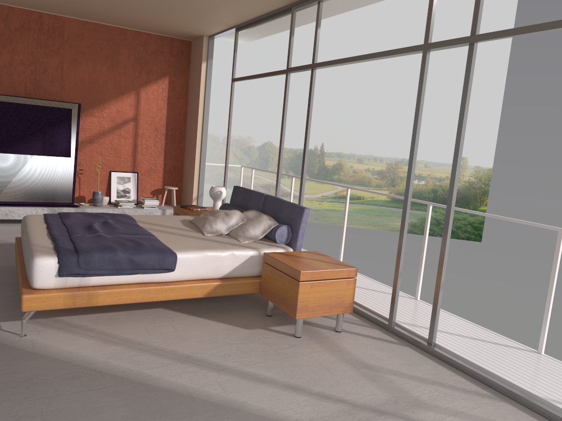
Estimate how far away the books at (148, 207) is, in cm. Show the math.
Endpoints: (140, 206), (158, 207)
Real size ≈ 30.3 cm
Size in pixels = sqrt((158 - 140)^2 + (207 - 206)^2) = 18 px
Focal length ≈ 490 px
Distance from the camera = focal length * real size / size in pixels = 490 * 30.3 / 18 = 824.8 cm
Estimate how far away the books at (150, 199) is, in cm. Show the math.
Endpoints: (139, 199), (159, 199)
Real size ≈ 33.0 cm
Size in pixels = 159 - 139 = 20 px
Distance from the camera = focal length * real size / size in pixels = 490 * 33.0 / 20 = 808.5 cm
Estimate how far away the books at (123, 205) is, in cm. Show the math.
Endpoints: (113, 204), (135, 205)
Real size ≈ 36.0 cm
Size in pixels = sqrt((135 - 113)^2 + (205 - 204)^2) = 22 px
Distance from the camera = focal length * real size / size in pixels = 490 * 36.0 / 22 = 801.8 cm
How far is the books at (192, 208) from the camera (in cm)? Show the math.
Endpoints: (179, 206), (208, 208)
Real size ≈ 37.9 cm
Size in pixels = sqrt((208 - 179)^2 + (208 - 206)^2) = 29 px
Distance from the camera = focal length * real size / size in pixels = 490 * 37.9 / 29 = 640.4 cm
